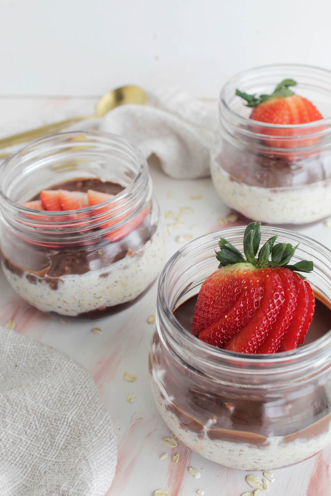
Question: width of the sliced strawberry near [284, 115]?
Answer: about 1.2 inches

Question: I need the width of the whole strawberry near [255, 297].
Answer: about 1.5 inches

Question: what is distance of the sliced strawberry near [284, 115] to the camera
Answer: about 13.1 inches

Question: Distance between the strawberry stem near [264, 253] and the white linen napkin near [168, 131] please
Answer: about 6.5 inches

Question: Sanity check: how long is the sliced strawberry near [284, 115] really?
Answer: about 1.8 inches

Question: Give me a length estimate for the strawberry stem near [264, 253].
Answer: about 1.3 inches

